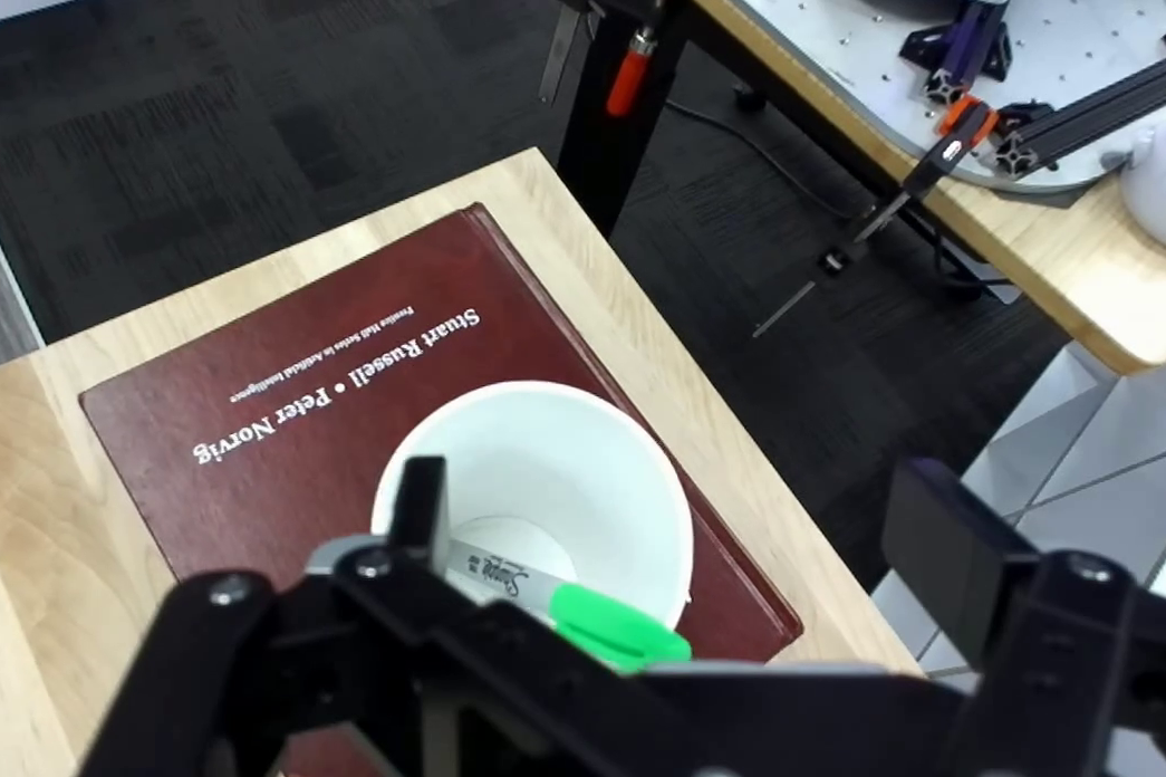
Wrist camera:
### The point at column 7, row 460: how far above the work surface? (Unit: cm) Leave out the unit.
0.0

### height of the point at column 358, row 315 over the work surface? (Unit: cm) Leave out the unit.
3.8

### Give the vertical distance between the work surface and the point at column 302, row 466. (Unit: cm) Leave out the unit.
3.7

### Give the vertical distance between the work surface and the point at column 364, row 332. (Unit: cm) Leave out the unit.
3.7

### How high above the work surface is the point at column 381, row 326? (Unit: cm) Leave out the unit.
3.8

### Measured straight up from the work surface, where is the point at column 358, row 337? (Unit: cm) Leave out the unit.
3.8

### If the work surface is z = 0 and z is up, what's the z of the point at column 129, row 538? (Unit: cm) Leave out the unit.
0.0

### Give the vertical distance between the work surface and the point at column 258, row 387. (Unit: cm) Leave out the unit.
3.7

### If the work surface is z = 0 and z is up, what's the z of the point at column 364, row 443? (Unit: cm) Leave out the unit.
3.7

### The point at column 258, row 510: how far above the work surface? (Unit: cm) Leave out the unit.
3.7

